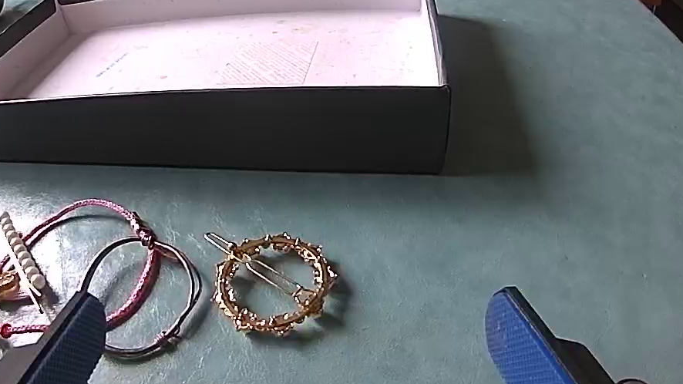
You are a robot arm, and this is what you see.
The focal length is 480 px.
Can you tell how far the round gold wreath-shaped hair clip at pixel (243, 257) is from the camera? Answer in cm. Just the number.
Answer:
16.7
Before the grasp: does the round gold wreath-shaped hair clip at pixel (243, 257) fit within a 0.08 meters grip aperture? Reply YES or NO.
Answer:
YES.
